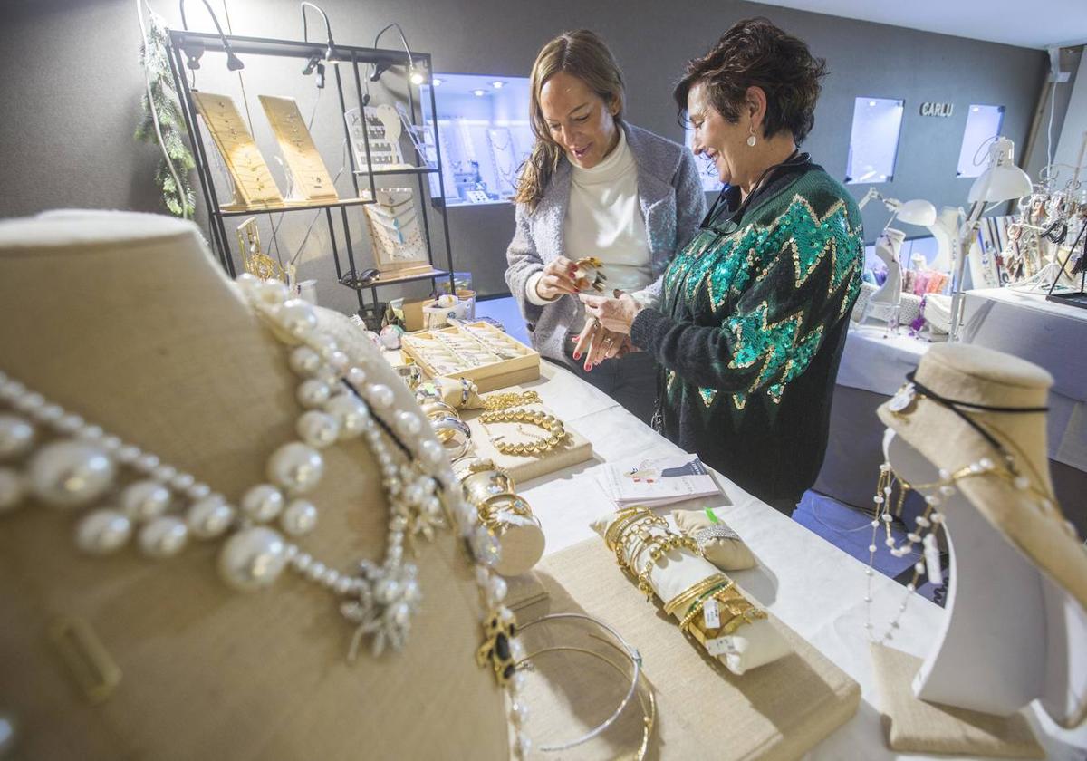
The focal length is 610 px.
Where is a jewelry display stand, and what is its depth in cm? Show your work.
Location: (527, 462)
Edges: (472, 434), (591, 458)
Span in the image = √((591 − 472)² + (458 − 434)²) = 121 px
Physical span ≈ 15.9 cm
Depth = focal length × physical span ÷ span in the image = 610 × 15.9 ÷ 121 = 80.2 cm
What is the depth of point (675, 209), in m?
1.089
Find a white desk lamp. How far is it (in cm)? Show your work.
Location: (978, 196)
Edges: (947, 339), (1011, 141)
Span in the image = √((1011 − 947)² + (339 − 141)²) = 208 px
Physical span ≈ 41.9 cm
Depth = focal length × physical span ÷ span in the image = 610 × 41.9 ÷ 208 = 122.9 cm
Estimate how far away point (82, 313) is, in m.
0.297
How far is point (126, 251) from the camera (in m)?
0.303
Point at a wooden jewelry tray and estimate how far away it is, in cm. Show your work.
Location: (473, 355)
Edges: (401, 343), (539, 366)
Span in the image = √((539 − 401)² + (366 − 343)²) = 140 px
Physical span ≈ 24.5 cm
Depth = focal length × physical span ÷ span in the image = 610 × 24.5 ÷ 140 = 106.8 cm
